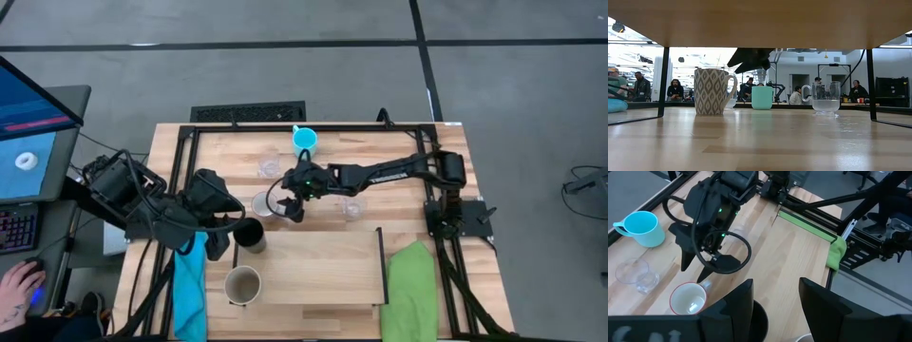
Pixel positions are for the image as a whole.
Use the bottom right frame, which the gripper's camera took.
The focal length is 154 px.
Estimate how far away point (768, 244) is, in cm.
44.5
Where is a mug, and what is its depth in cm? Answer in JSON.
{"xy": [689, 299], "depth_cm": 37.9}
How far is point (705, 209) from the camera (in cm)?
26.7
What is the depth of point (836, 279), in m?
1.630
